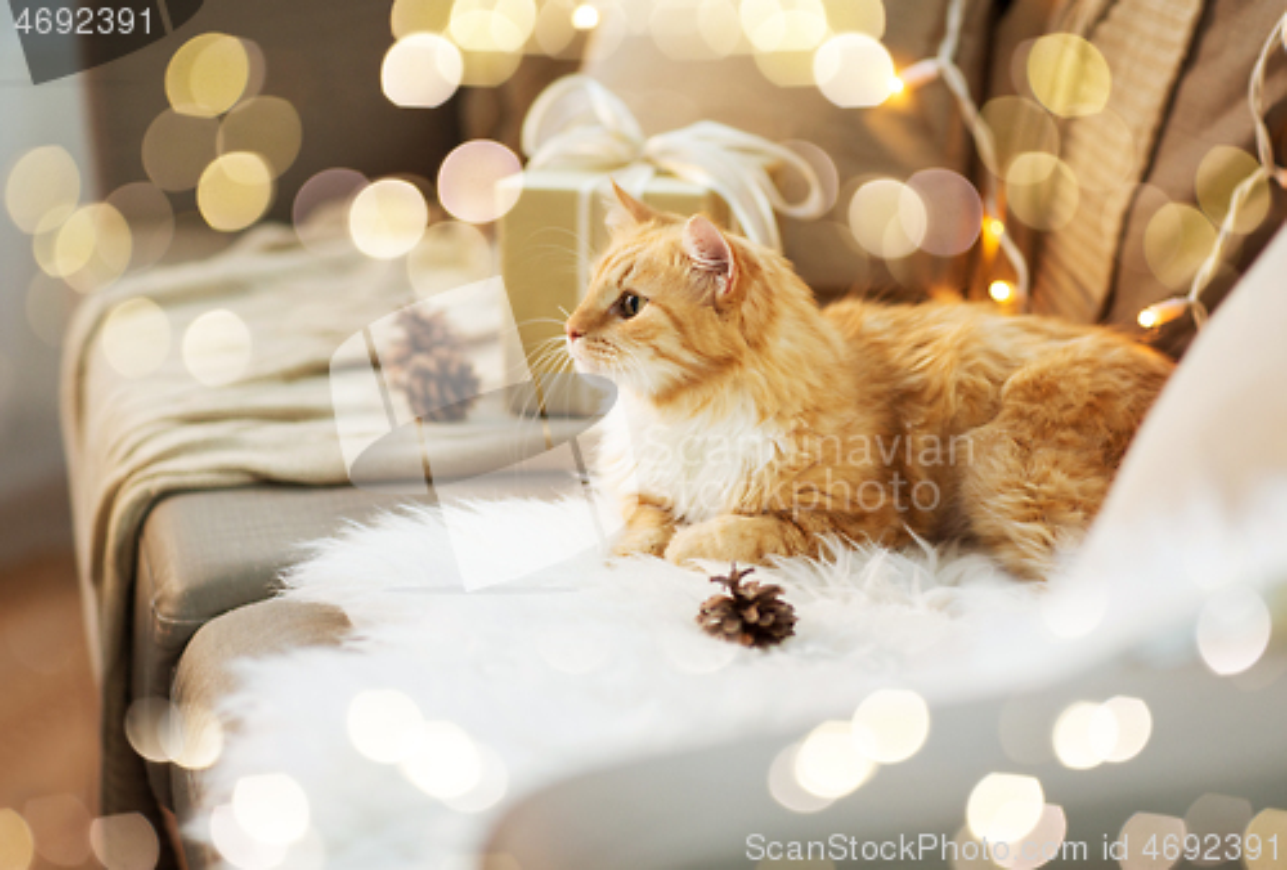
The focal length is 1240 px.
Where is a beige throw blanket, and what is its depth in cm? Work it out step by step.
Pixel: (217, 418)
Endpoints: (104, 794), (351, 253)
Apparent size = √((351 - 104)² + (794 - 253)²) = 595 px
Actual size ≈ 58.9 cm
Depth = focal length · actual size / apparent size = 1240 · 58.9 / 595 = 122.7 cm
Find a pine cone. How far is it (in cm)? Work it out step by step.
Pixel: (431, 366)
Endpoints: (405, 312), (454, 418)
Apparent size = √((454 - 405)² + (418 - 312)²) = 117 px
Actual size ≈ 9.5 cm
Depth = focal length · actual size / apparent size = 1240 · 9.5 / 117 = 100.7 cm
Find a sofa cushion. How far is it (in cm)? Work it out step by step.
Pixel: (222, 567)
Endpoints: (132, 675), (351, 487)
Apparent size = √((351 - 132)² + (675 - 487)²) = 289 px
Actual size ≈ 23.6 cm
Depth = focal length · actual size / apparent size = 1240 · 23.6 / 289 = 101.3 cm
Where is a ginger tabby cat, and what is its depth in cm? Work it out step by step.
Pixel: (840, 407)
Endpoints: (572, 356), (1118, 454)
Apparent size = √((1118 - 572)² + (454 - 356)²) = 555 px
Actual size ≈ 41.0 cm
Depth = focal length · actual size / apparent size = 1240 · 41.0 / 555 = 91.6 cm
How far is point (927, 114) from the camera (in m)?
1.139
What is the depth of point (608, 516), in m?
0.960
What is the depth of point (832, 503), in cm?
90.4
